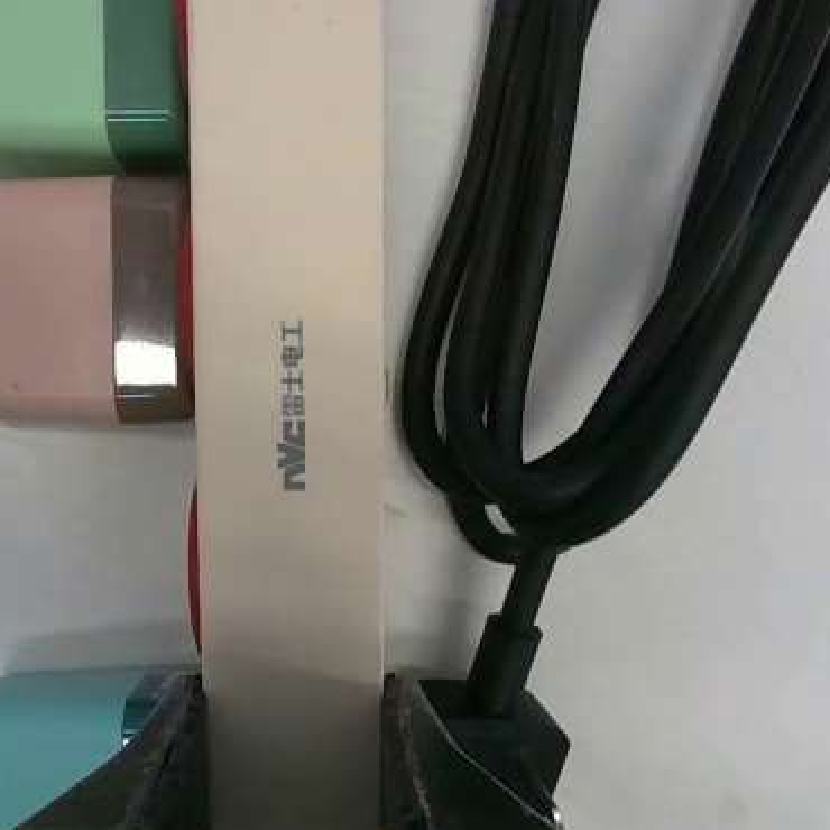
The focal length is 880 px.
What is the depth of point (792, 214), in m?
0.165
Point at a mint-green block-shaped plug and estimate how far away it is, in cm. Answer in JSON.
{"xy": [39, 77], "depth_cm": 14.6}
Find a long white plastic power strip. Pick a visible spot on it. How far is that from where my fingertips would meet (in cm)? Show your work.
Where the fingertips would meet: pixel (307, 688), depth ≈ 14.8 cm
Long white plastic power strip: pixel (290, 335), depth ≈ 12.6 cm
Forward = object depth - fingertip depth = 12.6 - 14.8 = -2.2 cm
Right of the fingertips ≈ -0.1 cm
Down from the fingertips ≈ -5.4 cm
Distance = sqrt(forward^2 + right^2 + down^2) = sqrt((-2.2)^2 + (-0.1)^2 + (-5.4)^2) = 5.8 cm
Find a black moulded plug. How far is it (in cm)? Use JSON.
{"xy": [510, 698], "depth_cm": 17.6}
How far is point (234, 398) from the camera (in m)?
0.127
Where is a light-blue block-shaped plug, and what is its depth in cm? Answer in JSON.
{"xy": [50, 750], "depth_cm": 15.4}
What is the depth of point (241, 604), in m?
0.131
